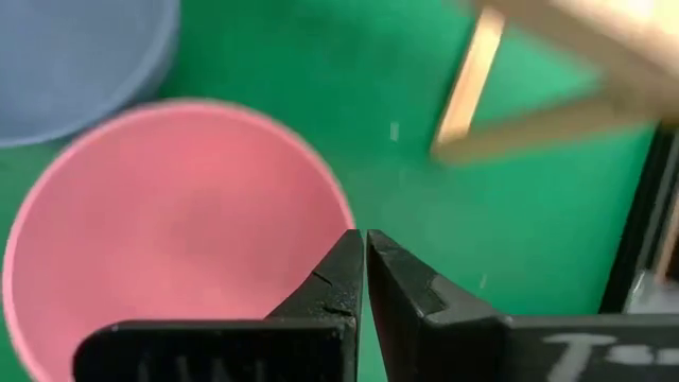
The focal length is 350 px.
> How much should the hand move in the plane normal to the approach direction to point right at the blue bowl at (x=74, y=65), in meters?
Left 0.18 meters and up 0.05 meters.
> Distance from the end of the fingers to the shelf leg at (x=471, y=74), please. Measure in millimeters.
198 millimeters.
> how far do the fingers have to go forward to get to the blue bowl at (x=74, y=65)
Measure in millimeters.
140 millimeters.
